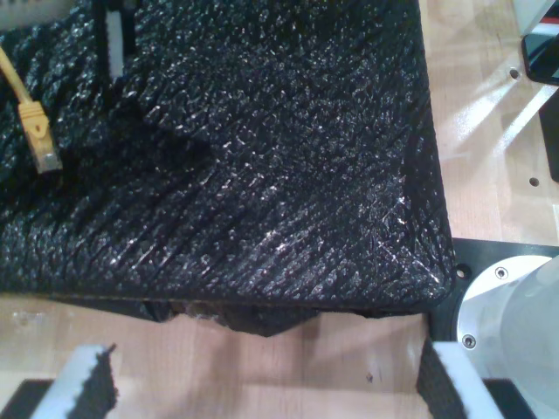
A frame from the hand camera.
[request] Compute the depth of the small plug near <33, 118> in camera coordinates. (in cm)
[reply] Around 26.0 centimetres.
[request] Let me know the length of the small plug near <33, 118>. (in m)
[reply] around 0.034 metres
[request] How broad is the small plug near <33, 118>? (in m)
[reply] Around 0.011 metres, I'd say.
